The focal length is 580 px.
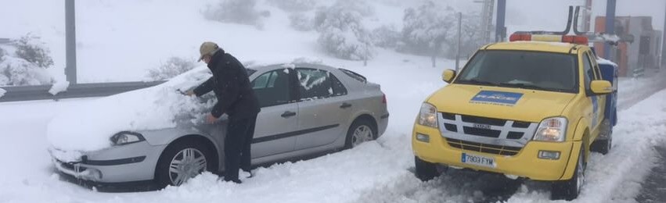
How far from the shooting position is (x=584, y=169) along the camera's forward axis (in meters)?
6.21

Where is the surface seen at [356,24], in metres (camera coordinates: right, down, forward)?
(1.41, -4.64, 35.06)

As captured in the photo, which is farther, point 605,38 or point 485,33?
point 485,33

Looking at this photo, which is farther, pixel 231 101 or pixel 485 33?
pixel 485 33

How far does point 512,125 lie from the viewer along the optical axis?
17.9ft

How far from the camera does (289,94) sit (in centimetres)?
689

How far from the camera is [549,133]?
5.39 metres

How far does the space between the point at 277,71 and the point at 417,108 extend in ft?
21.9

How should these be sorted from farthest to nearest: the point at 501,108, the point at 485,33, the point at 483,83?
the point at 485,33 > the point at 483,83 > the point at 501,108

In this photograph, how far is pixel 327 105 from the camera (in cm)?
727

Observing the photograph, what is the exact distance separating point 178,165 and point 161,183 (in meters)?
0.23

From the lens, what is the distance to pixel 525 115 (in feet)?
17.9

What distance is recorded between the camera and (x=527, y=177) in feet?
18.1

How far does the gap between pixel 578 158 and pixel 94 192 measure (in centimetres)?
471

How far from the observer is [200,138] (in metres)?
6.08

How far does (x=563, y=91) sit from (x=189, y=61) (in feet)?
64.9

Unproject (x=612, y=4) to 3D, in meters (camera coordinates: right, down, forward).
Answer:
(11.50, -4.01, 23.98)

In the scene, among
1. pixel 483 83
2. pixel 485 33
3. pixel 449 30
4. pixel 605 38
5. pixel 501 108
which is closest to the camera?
pixel 501 108

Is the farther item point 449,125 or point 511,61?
point 511,61

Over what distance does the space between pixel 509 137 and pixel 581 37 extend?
3.57m

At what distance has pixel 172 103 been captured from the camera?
240 inches

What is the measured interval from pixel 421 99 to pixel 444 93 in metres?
8.71

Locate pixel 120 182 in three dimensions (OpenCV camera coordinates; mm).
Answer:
(-2058, 783, 5633)
